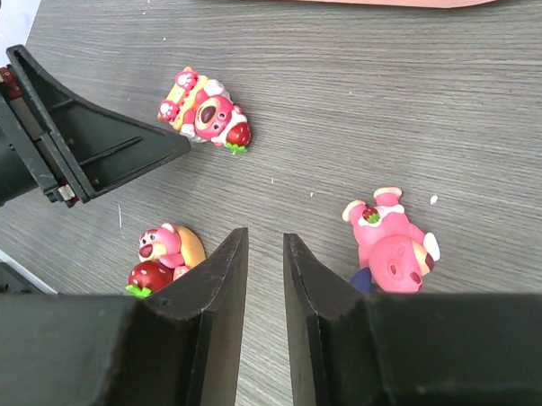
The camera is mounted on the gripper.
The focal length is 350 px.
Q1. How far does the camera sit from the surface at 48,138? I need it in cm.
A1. about 21.2cm

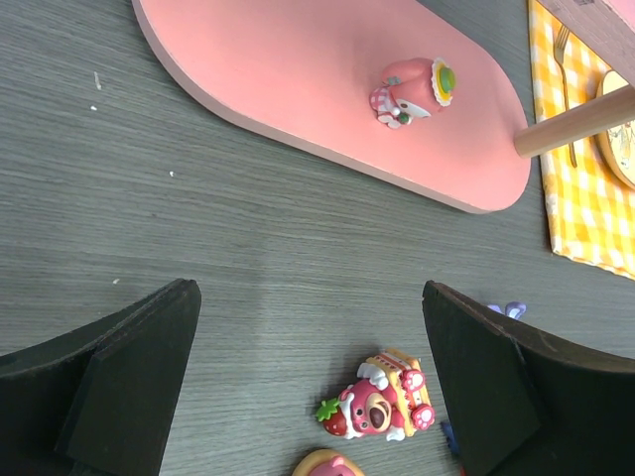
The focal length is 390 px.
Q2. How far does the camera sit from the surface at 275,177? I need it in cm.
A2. about 27.9cm

